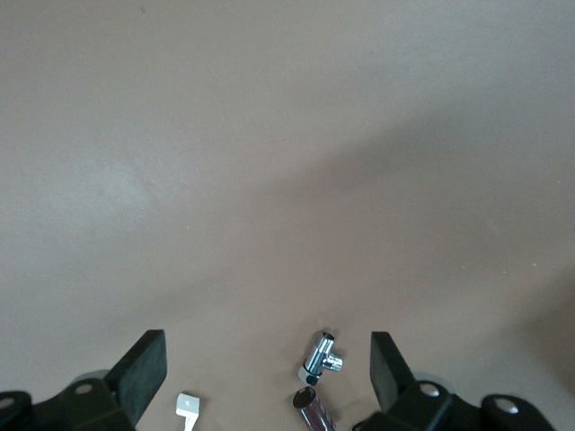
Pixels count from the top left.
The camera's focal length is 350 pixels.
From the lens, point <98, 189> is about 0.34 m away.
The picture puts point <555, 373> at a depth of 0.44 m.
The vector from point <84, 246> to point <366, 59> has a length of 0.34 m.
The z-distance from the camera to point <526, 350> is 0.42 m.
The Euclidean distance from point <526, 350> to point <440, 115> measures 0.31 m.
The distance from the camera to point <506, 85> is 0.34 m.
